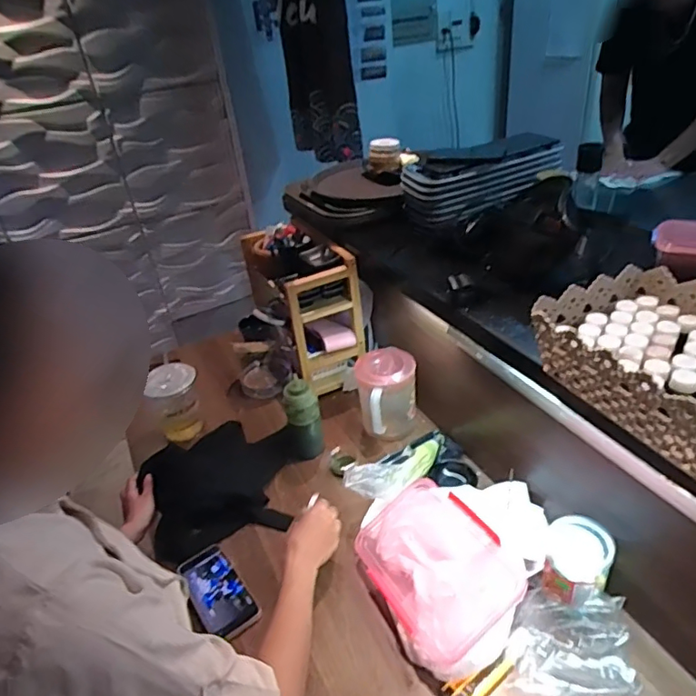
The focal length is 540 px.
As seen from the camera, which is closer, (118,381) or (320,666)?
(320,666)

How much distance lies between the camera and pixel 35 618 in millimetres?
409

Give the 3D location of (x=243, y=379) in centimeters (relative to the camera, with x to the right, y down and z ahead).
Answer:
(-25.7, 7.7, 132.9)

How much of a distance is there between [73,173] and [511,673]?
2340 mm

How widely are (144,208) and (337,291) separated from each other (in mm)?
1563

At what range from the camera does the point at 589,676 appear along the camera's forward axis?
2.290 feet

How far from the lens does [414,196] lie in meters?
1.14

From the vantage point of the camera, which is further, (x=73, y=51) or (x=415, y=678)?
(x=73, y=51)

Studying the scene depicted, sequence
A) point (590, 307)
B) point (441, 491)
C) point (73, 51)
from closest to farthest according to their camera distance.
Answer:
point (590, 307) → point (441, 491) → point (73, 51)

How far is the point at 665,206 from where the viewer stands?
1.71 meters

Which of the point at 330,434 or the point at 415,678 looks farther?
the point at 330,434

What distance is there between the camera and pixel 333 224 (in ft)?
4.07

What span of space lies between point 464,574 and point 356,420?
468 millimetres

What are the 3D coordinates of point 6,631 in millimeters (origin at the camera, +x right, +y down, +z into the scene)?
(-251, 209, 397)

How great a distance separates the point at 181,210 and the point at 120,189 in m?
0.34

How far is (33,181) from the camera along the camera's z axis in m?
2.05

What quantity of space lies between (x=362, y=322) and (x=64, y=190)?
5.567 feet

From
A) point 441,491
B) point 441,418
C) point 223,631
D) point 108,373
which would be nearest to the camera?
point 223,631

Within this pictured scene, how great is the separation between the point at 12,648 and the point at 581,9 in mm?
2846

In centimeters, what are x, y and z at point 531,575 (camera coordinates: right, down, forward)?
(27.3, 33.8, 80.0)

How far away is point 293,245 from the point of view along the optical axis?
1.28 m

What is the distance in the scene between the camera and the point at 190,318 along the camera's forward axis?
2725mm

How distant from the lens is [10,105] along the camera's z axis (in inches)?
93.53
